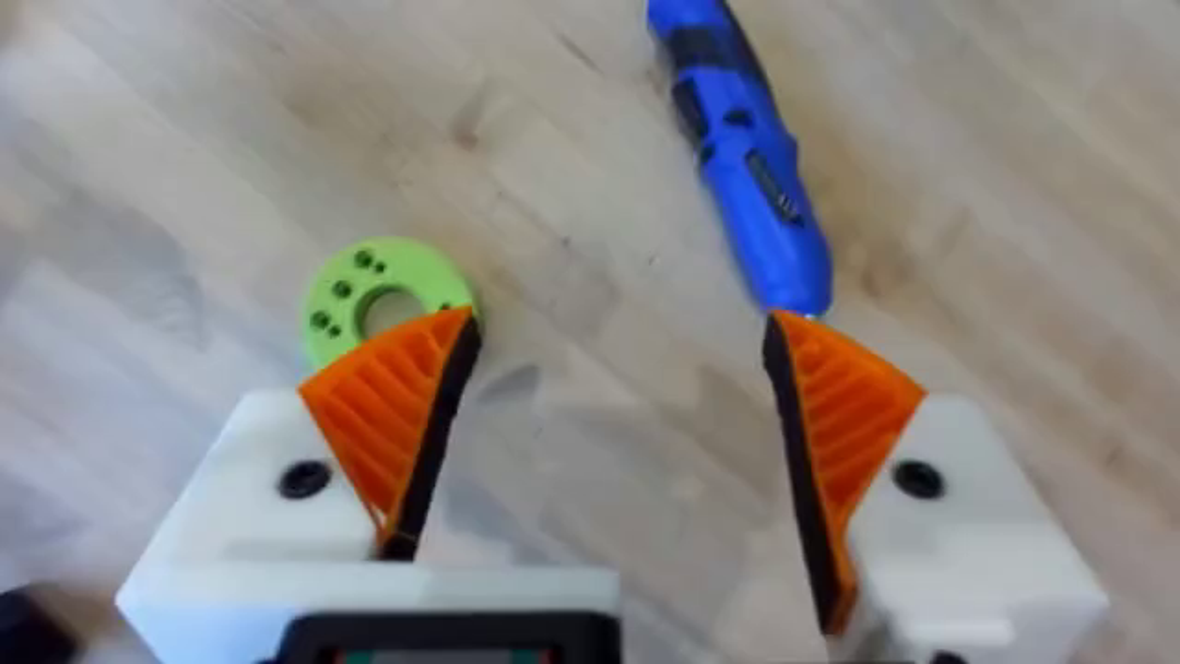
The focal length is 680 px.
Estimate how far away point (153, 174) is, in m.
0.361
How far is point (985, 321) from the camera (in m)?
0.414
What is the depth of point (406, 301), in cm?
36.6
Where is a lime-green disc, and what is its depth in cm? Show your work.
Position in the image: (388, 264)
Opposite edges: (305, 317), (454, 265)
Span in pixels = √((454 - 305)² + (317 - 265)²) = 158 px
True span ≈ 8.0 cm
Distance = focal length · true span / span in pixels = 680 · 8.0 / 158 = 34.4 cm
